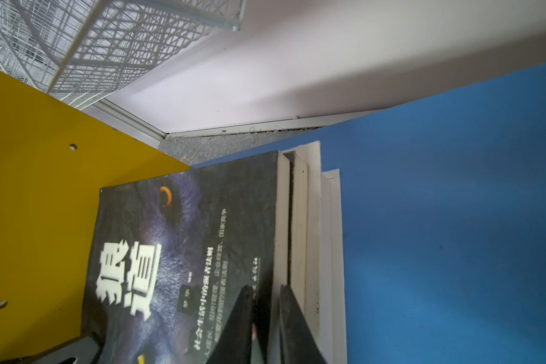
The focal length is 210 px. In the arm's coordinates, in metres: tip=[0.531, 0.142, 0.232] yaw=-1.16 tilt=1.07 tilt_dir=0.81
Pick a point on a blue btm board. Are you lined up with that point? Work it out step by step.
Blue btm board: at (446, 209)
Going straight down, the gripper lands at: (321, 296)
Gap right in the picture ≈ 0.084 m
Gap up in the picture ≈ 0.043 m
Picture right, in the arm's axes = (cos(yaw), sin(yaw)) = (cos(-1.16), sin(-1.16)) = (0.399, -0.917)
Picture up, in the arm's axes = (-sin(yaw), cos(yaw)) = (0.917, 0.399)
Move = gap right × picture right + gap up × picture up = 0.084 × (0.399, -0.917) + 0.043 × (0.917, 0.399) = (0.073, -0.060) m
Goal = tip + move = (0.531, 0.142) + (0.073, -0.060) = (0.604, 0.082) m
Length of the move = √(0.073² + (-0.060)²) = 0.094 m
Lined up (within 0.02 m)? 0.094 ≥ 0.02, so no
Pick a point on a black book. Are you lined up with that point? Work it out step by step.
Black book: at (189, 240)
Going straight down, the gripper lands at: (321, 296)
Gap right in the picture ≈ -0.051 m
Gap up in the picture ≈ 0.030 m
Picture right, in the arm's axes = (cos(yaw), sin(yaw)) = (cos(-1.16), sin(-1.16)) = (0.399, -0.917)
Picture up, in the arm's axes = (-sin(yaw), cos(yaw)) = (0.917, 0.399)
Move = gap right × picture right + gap up × picture up = -0.051 × (0.399, -0.917) + 0.030 × (0.917, 0.399) = (0.007, 0.059) m
Goal = tip + move = (0.531, 0.142) + (0.007, 0.059) = (0.538, 0.201) m
Length of the move = √(0.007² + 0.059²) = 0.059 m
Lined up (within 0.02 m)? 0.059 ≥ 0.02, so no
